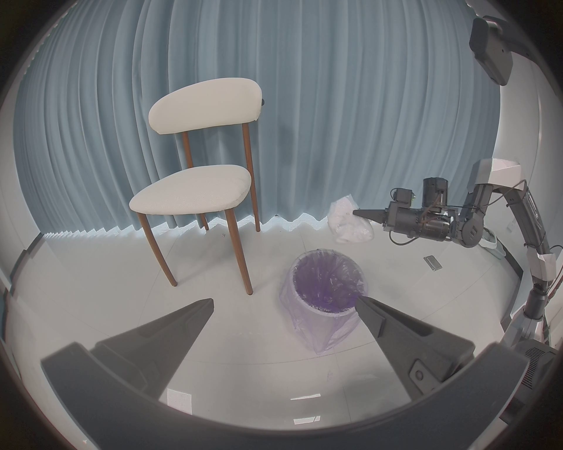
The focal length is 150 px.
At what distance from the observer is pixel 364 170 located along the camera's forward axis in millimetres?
802

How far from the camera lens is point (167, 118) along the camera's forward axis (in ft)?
1.46

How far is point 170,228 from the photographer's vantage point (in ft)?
3.03

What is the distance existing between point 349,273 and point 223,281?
536 millimetres

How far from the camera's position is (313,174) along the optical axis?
878mm

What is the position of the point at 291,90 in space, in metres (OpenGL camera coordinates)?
(0.046, 0.615, -0.547)

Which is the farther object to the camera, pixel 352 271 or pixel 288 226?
pixel 288 226

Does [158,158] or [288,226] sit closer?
[158,158]

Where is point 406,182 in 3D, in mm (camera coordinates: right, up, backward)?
(891, 307, -868)

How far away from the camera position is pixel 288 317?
0.54 m

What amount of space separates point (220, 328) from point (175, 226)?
0.74 metres

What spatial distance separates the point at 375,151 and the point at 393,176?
23.6 cm

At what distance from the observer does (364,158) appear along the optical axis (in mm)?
767

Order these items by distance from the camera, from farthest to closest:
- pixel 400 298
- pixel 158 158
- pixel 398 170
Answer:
pixel 398 170, pixel 158 158, pixel 400 298

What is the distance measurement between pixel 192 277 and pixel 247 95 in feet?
2.67

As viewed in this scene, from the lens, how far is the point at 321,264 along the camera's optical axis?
49.5 cm

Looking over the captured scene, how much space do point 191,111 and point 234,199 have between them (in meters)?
0.47

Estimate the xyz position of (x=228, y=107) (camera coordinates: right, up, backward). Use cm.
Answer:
(-20.0, 45.1, -47.2)

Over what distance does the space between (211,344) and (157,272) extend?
49.3 cm

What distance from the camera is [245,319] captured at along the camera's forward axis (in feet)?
1.71

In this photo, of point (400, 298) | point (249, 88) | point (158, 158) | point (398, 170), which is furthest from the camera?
point (398, 170)

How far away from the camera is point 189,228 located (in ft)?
3.11

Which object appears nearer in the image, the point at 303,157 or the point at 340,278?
the point at 340,278
